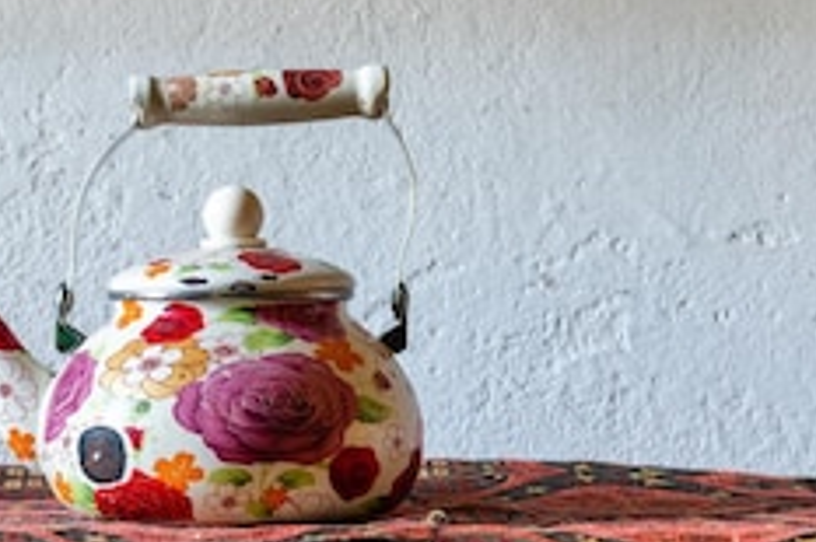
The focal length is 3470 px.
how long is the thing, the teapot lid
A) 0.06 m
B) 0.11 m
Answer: B
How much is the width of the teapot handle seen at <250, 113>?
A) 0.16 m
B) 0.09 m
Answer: A
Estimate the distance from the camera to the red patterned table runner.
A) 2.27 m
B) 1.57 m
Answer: B
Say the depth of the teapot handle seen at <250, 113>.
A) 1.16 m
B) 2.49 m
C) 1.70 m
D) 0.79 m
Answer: C
